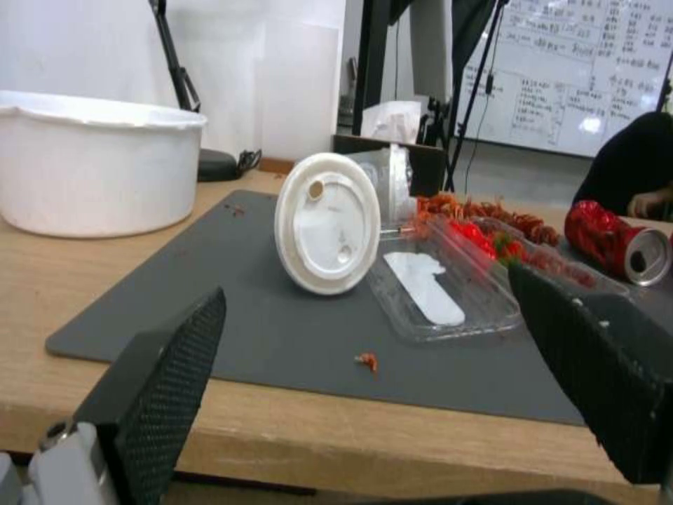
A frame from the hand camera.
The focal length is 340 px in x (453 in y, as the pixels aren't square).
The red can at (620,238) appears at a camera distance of 42.3 cm.
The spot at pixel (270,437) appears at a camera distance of 17.0 cm.
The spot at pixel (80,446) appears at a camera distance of 6.3 cm.
